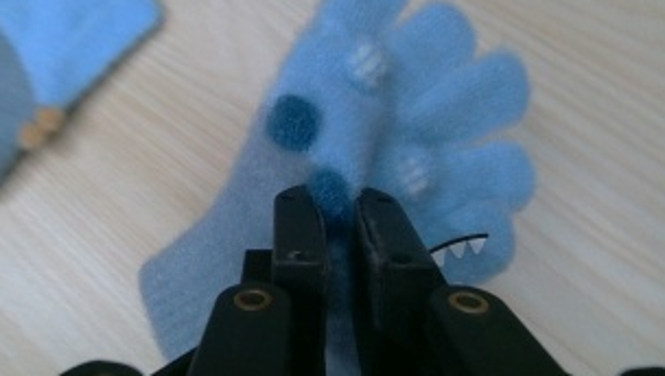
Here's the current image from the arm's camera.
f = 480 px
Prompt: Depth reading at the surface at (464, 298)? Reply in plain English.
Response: 2.8 inches or so.

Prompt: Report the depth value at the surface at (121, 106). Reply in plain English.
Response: Looks like 7.2 inches.

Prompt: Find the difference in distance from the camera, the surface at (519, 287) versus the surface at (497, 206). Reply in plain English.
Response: By about 2.3 inches.

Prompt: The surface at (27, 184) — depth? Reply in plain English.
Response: Estimated at 6.9 inches.

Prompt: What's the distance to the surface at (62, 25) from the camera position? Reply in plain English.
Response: About 7.1 inches from the camera.

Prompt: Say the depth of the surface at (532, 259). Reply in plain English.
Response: Roughly 6.9 inches.

